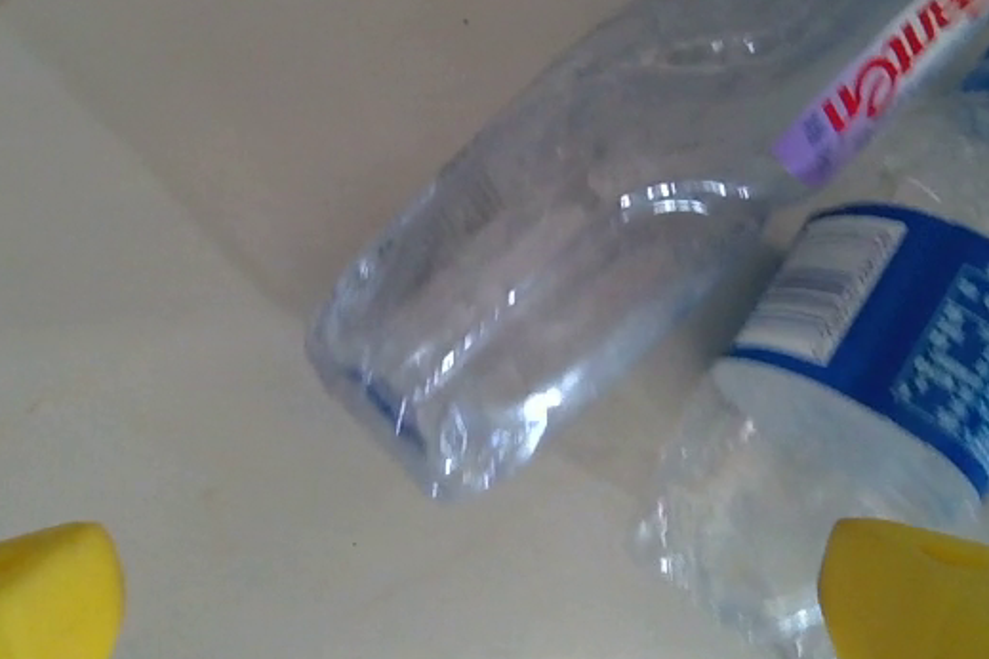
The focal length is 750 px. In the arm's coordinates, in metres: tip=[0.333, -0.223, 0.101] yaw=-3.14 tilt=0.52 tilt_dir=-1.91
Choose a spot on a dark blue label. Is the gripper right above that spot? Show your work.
Dark blue label: pixel (898, 307)
Going straight down, the gripper lands at: (425, 487)
Error right in the image ≈ 0.087 m
Error up in the image ≈ 0.031 m
Image right, in the arm's axes = (cos(yaw), sin(yaw)) = (cos(-3.14), sin(-3.14)) = (-1.000, -0.002)
Image up, in the arm's axes = (-sin(yaw), cos(yaw)) = (0.002, -1.000)
Move = error right × image right + error up × image up = 0.087 × (-1.000, -0.002) + 0.031 × (0.002, -1.000) = (-0.087, -0.031) m
Goal = tip + move = (0.333, -0.223) + (-0.087, -0.031) = (0.246, -0.254) m
Distance to move = √((-0.087)² + (-0.031)²) = 0.092 m
Lined up (within 0.02 m)? 0.092 ≥ 0.02, so no
